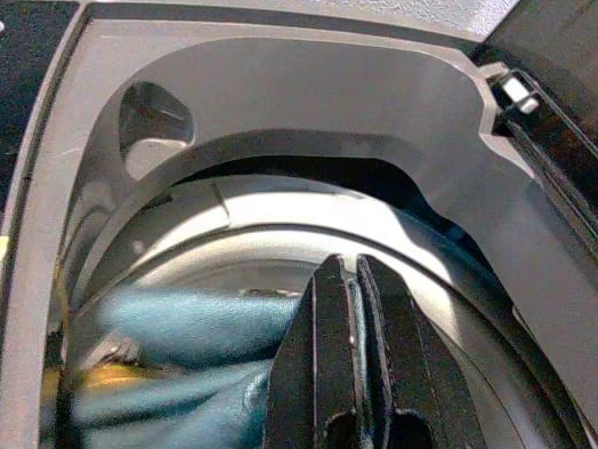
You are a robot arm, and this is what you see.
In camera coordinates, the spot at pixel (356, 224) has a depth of 352 mm.
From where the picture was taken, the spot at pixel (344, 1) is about 369 mm away.
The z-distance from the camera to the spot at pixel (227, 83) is 249 mm.
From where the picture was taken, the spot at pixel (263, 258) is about 328 mm away.
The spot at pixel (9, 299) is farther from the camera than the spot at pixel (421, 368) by 56 mm.
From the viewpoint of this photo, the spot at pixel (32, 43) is 185 mm away.
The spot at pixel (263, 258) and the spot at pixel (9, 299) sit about 206 mm from each other.
